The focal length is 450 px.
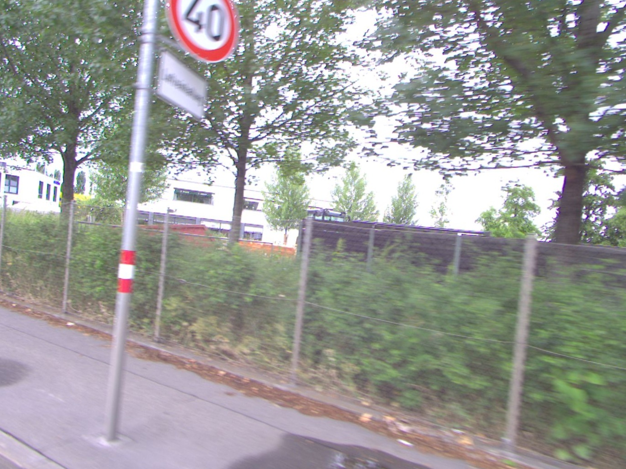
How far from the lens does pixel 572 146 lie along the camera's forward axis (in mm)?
3117

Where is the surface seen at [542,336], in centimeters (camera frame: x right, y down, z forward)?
(170, 73, 329)

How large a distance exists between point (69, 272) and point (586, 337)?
6.34 m

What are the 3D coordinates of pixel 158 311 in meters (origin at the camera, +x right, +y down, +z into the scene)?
(-2.26, 1.09, 6.58)

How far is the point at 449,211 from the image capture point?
42.6 metres

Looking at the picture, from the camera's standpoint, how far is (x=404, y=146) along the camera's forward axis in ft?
14.9

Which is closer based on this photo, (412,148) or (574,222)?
(412,148)

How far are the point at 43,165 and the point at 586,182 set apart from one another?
9.43 meters

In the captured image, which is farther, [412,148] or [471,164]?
[471,164]

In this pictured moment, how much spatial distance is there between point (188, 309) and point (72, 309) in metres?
2.28

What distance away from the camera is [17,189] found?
207ft

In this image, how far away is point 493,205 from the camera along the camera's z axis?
201 ft

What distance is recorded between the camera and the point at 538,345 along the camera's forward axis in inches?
134

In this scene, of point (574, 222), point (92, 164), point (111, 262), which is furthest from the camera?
point (92, 164)

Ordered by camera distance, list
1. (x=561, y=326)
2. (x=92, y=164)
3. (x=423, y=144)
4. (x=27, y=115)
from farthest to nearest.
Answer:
(x=92, y=164), (x=27, y=115), (x=423, y=144), (x=561, y=326)

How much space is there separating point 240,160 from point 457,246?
5.77m

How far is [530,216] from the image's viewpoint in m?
57.6

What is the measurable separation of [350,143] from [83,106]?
6274 millimetres

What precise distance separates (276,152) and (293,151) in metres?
0.40

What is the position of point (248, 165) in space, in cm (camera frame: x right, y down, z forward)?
(-103, -106, 732)

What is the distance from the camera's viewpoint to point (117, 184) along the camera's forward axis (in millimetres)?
33787

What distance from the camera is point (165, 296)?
549 cm

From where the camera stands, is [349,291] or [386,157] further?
[386,157]
